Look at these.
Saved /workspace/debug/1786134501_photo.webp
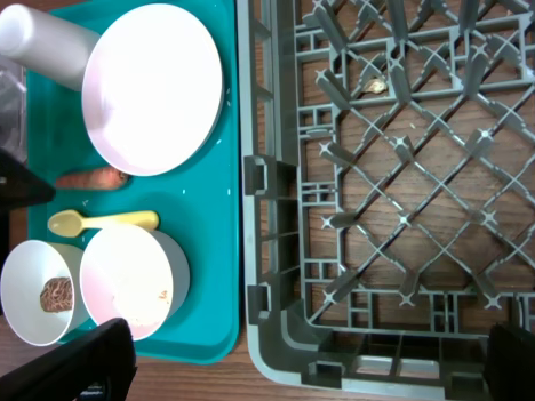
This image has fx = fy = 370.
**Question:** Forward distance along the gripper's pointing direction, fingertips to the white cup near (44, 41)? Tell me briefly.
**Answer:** Roughly 342 mm ahead of the tips.

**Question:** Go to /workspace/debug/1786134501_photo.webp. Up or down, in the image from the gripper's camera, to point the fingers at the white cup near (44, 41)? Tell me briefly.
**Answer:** Up, as the camera sees it.

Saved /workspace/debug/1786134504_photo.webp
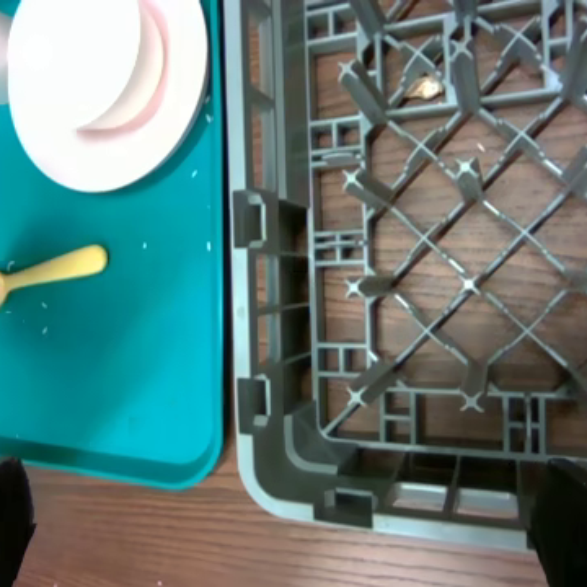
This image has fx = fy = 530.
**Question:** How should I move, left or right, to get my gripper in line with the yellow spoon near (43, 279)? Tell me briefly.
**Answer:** Hmm, left.

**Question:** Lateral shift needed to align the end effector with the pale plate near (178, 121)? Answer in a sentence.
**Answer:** I'd say 75 mm left.

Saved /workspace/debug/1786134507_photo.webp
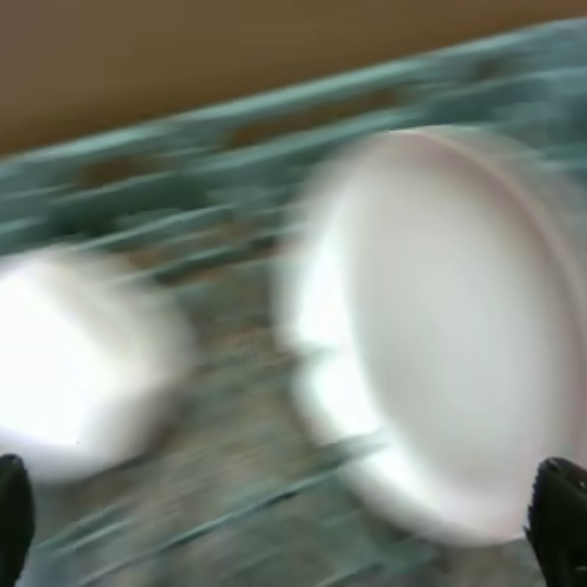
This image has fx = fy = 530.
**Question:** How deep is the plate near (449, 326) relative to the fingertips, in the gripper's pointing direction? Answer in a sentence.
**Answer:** I'd say 165 mm.

